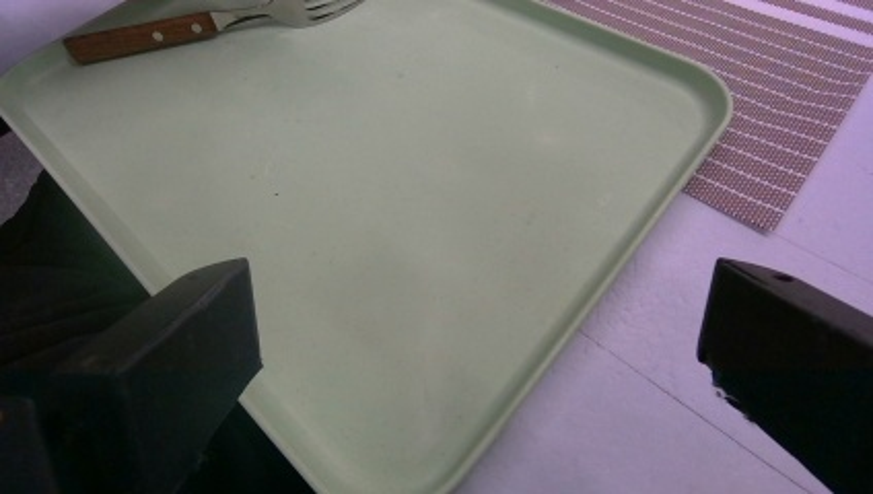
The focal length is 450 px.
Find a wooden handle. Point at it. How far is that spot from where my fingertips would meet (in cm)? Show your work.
Where the fingertips would meet: pixel (471, 272), depth ≈ 11.2 cm
Wooden handle: pixel (95, 46), depth ≈ 29.8 cm
Ahead = object depth - fingertip depth = 29.8 - 11.2 = 18.6 cm
Right of the fingertips ≈ -23.7 cm
Down from the fingertips ≈ -14.1 cm
Total distance = sqrt(ahead^2 + right^2 + down^2) = sqrt(18.6^2 + (-23.7)^2 + (-14.1)^2) = 33.3 cm
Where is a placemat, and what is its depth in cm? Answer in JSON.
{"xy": [795, 71], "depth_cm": 24.4}
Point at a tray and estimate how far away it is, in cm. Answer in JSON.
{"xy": [435, 153], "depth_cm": 23.6}
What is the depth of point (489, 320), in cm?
18.8
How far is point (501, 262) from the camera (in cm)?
20.1
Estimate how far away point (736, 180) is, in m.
0.212
